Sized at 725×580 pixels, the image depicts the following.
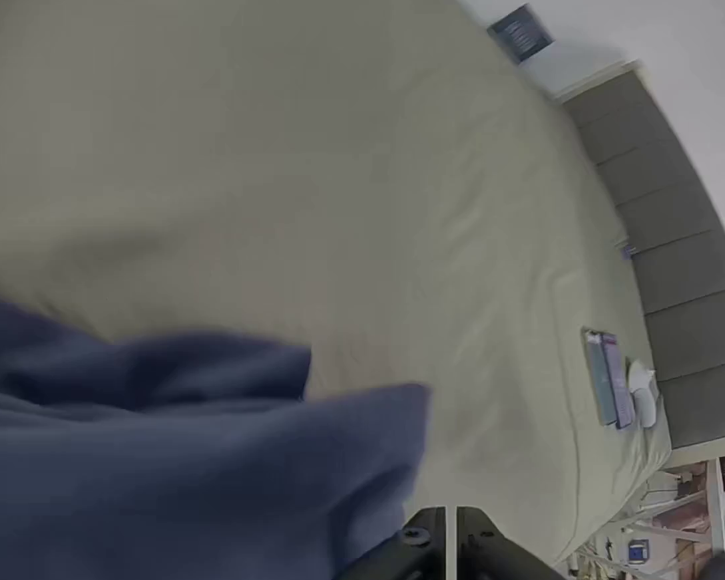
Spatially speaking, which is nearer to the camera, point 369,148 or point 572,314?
point 369,148

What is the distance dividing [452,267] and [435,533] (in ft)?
0.890

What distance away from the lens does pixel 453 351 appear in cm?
28.9

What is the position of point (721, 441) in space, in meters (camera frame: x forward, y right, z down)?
(0.485, 0.729, 0.297)

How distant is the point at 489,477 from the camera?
0.257 m

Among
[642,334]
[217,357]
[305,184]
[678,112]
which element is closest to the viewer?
[217,357]

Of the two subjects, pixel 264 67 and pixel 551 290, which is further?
pixel 551 290

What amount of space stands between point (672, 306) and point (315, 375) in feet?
2.809

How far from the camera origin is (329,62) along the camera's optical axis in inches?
13.02

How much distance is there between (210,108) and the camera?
0.225 metres

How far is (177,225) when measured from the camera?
7.29 inches

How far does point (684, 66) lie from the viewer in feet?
2.966

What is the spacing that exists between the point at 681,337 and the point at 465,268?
0.674 metres

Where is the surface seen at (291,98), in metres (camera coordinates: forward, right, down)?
(0.279, -0.062, -0.151)

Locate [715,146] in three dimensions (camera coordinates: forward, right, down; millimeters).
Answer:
(1026, 1383, -684)

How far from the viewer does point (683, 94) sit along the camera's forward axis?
97.5 cm

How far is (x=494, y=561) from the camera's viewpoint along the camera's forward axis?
6.2 cm

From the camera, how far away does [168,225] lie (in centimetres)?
18.2

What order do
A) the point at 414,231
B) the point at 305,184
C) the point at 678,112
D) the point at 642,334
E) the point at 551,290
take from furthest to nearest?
the point at 678,112 > the point at 642,334 > the point at 551,290 > the point at 414,231 > the point at 305,184

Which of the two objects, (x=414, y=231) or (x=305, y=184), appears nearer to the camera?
(x=305, y=184)

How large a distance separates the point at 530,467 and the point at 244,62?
424 millimetres

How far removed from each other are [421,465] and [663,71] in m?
1.576

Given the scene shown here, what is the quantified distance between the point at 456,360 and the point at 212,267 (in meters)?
0.192
